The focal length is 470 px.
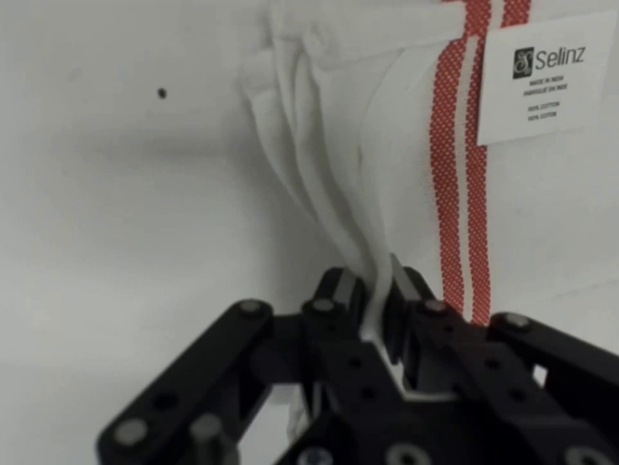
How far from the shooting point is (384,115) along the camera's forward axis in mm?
150

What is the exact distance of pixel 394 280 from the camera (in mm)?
151

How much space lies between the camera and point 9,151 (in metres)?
0.142

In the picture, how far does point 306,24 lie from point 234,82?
0.097 ft

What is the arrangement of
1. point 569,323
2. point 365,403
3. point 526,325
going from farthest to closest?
point 569,323
point 526,325
point 365,403

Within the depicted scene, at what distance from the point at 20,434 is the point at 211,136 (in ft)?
0.487

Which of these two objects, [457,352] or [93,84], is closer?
[457,352]

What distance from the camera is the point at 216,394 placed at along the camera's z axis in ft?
0.307

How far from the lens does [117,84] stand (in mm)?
143

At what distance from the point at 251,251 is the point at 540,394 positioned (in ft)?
0.381

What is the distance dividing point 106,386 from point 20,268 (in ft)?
0.206

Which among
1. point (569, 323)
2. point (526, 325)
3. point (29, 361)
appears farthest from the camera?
point (569, 323)

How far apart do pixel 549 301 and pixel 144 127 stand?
183mm

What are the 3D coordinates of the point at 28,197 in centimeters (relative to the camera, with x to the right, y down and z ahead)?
(-9.2, -1.1, 15.0)

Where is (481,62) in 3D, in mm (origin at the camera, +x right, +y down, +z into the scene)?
(54, -53, 152)

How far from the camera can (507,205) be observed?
18.0 cm

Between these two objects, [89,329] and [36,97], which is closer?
[36,97]

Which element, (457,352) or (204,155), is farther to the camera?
(204,155)

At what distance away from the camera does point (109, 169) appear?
15.4cm

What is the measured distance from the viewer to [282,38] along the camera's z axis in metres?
0.140

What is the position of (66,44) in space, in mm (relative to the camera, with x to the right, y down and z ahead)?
(-71, -55, 134)

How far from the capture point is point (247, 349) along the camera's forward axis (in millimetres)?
107
